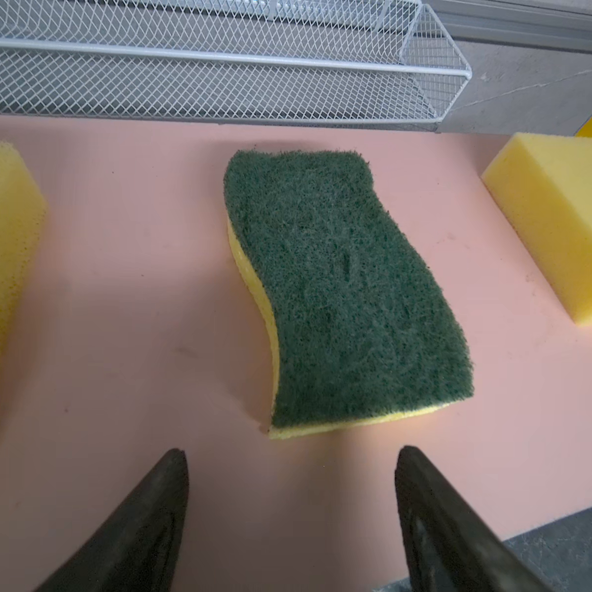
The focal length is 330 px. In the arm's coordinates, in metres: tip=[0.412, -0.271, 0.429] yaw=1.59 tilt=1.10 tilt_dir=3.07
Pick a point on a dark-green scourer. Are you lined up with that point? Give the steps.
Dark-green scourer: at (343, 297)
Where the gripper would land if lowered vertically: (283, 478)
Gap right in the image: about 0.017 m
Gap up in the image: about 0.049 m
Image right, in the arm's axes = (cos(yaw), sin(yaw)) = (cos(1.59), sin(1.59)) = (-0.019, 1.000)
Image up, in the arm's axes = (-sin(yaw), cos(yaw)) = (-1.000, -0.019)
Move = gap right * image right + gap up * image up = 0.017 * (-0.019, 1.000) + 0.049 * (-1.000, -0.019) = (-0.049, 0.016) m
New position = tip + move = (0.412, -0.271) + (-0.049, 0.016) = (0.363, -0.255) m
Length of the move = sqrt((-0.049)^2 + 0.016^2) = 0.052 m
Lined up (within 0.02 m)? 0.052 >= 0.02, so no
